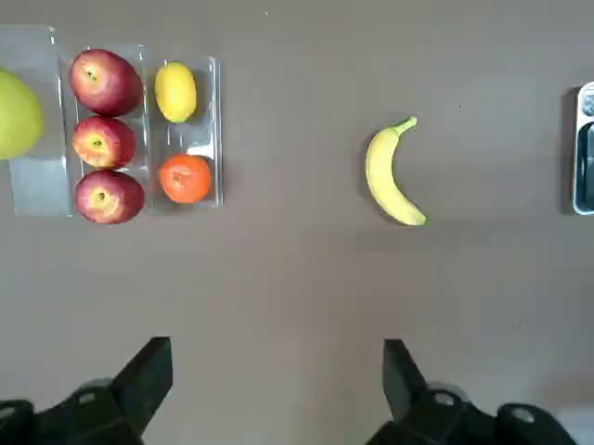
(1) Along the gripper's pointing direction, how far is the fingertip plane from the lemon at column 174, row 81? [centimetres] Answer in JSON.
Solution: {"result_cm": 36.1}
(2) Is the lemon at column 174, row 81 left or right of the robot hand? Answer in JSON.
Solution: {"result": "left"}
